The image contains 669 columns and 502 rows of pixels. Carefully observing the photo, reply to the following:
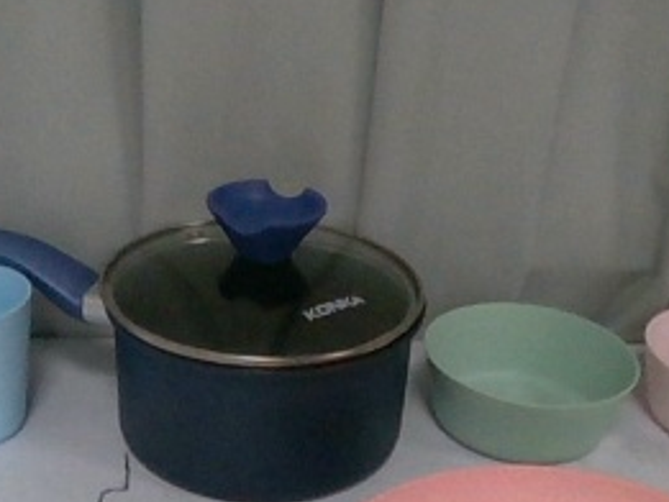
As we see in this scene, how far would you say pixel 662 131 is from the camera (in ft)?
2.07

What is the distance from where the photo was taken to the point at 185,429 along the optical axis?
19.60 inches

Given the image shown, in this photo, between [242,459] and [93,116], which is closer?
[242,459]

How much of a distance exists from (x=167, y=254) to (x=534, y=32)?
8.87 inches

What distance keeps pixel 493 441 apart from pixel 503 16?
0.22 meters

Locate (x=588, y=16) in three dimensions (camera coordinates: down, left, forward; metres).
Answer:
(-0.123, -0.133, 0.588)

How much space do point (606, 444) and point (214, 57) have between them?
30.7cm

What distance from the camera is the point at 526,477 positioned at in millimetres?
494

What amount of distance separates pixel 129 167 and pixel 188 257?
7.2 cm

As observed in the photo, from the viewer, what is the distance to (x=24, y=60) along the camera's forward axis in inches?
21.61

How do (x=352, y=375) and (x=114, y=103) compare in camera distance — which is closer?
(x=352, y=375)

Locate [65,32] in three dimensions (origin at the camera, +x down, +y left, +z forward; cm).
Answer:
(-11.5, 14.3, 54.6)

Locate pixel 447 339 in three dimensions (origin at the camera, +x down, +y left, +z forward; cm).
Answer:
(5.5, -6.7, 62.8)

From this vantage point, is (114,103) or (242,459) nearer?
(242,459)

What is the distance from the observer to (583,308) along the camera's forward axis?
0.69 meters

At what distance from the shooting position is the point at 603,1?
1.925 ft

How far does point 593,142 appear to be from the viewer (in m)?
0.63

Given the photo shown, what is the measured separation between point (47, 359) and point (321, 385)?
220mm

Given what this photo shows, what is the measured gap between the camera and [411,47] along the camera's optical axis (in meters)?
0.56

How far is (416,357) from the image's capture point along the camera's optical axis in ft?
2.13

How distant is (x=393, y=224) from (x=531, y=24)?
0.438 feet
